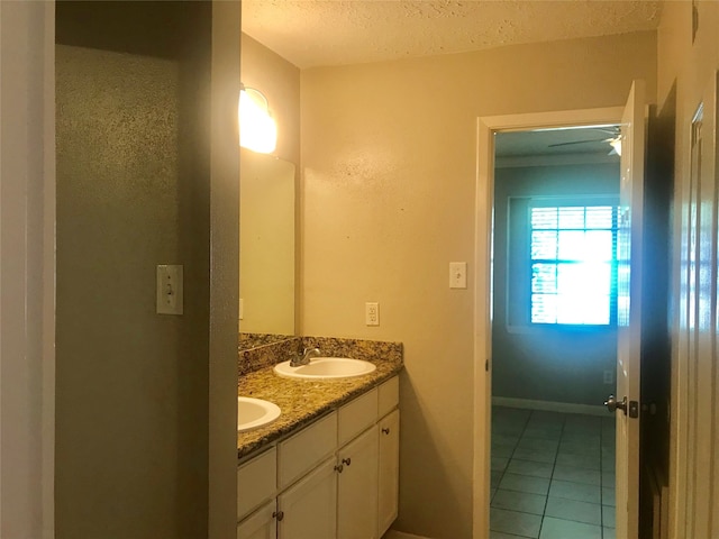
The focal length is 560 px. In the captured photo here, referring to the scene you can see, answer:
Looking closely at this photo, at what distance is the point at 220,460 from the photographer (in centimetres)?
124

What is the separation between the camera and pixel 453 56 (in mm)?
2586

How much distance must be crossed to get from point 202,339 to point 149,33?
69 cm

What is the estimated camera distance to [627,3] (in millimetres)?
2066

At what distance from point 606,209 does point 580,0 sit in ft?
10.6

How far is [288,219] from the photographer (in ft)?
9.19

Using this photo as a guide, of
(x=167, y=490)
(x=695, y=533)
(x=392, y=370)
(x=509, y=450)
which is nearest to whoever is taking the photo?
(x=695, y=533)

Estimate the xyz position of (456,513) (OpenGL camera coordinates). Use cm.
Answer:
(45, -113, -261)

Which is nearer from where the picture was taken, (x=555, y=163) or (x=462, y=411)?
(x=462, y=411)

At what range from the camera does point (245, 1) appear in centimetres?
208

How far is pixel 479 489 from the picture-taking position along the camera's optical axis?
2.57m

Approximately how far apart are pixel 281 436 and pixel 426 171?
147cm

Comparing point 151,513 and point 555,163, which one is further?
point 555,163

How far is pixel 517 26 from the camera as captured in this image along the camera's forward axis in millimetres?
2289

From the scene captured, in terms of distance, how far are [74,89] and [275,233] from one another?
1.45 meters

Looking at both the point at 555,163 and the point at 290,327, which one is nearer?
the point at 290,327

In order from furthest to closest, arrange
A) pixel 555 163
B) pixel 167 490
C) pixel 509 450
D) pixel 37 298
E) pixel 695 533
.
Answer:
pixel 555 163, pixel 509 450, pixel 167 490, pixel 695 533, pixel 37 298

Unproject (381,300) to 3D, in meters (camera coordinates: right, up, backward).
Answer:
(0.11, -0.15, -2.74)

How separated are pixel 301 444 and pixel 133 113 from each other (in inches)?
43.9

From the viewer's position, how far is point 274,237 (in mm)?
2701

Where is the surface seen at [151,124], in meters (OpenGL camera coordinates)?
(-0.46, 0.32, -1.26)

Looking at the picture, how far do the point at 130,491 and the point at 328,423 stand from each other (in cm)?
84

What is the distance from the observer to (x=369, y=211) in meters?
2.75
